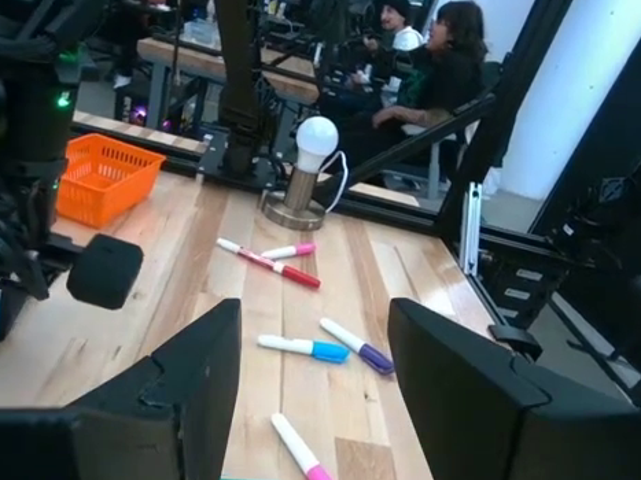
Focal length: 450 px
<question>Please tell me whether the table at x=365, y=303 or the surface at x=361, y=424 is farther from the camera.</question>
<answer>The table at x=365, y=303.</answer>
<question>What is the distance between the camera and the surface at x=77, y=269? Measure in cm.</question>
<answer>Approx. 27.8 centimeters.</answer>
<question>Find the distance between the surface at x=162, y=322 and the camera. Measure in cm.</question>
<answer>Approx. 39.1 centimeters.</answer>
<question>For this photo, is the surface at x=467, y=442 or the surface at x=255, y=45 closer to the camera?</question>
<answer>The surface at x=467, y=442.</answer>
